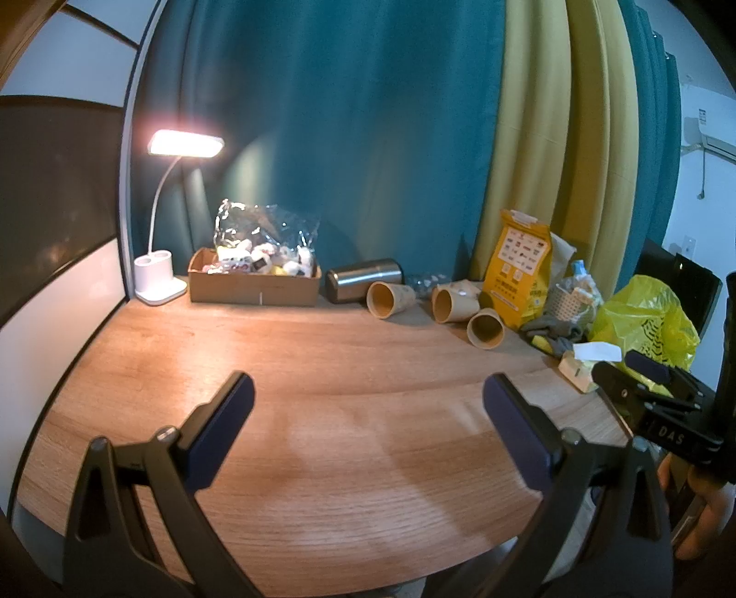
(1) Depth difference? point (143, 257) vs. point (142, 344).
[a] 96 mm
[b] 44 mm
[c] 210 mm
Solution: a
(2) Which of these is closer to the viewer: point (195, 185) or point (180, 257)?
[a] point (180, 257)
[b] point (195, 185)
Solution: b
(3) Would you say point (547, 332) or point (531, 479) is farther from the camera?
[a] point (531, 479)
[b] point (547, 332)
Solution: b
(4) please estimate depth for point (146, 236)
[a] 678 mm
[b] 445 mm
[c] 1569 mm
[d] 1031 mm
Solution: b
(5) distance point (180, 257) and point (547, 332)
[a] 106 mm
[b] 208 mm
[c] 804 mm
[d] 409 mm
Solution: c
